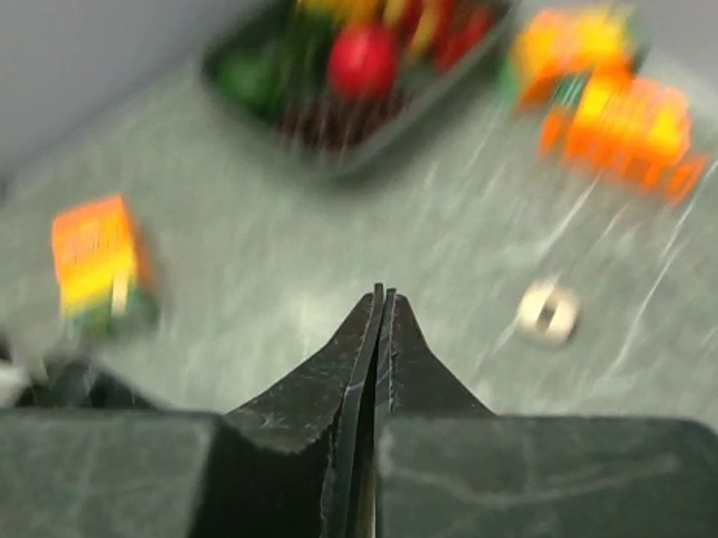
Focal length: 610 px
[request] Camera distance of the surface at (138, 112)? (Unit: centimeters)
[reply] 74.1
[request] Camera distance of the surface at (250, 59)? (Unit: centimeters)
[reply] 68.2
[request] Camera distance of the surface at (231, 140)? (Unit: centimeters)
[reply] 70.9
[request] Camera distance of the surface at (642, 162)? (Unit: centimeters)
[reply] 59.6
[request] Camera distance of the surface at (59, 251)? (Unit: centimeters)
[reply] 60.9
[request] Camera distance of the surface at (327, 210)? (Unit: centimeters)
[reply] 65.4
